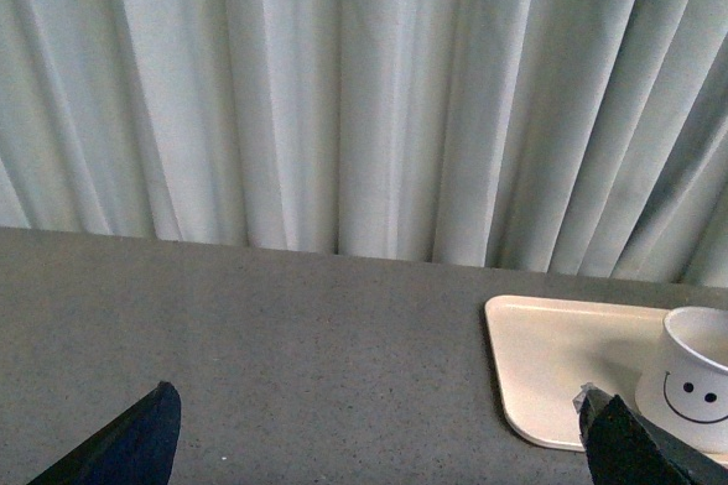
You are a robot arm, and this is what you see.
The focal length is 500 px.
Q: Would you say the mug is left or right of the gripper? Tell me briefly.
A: From what I can see, right.
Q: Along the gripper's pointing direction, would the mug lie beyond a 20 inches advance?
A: no
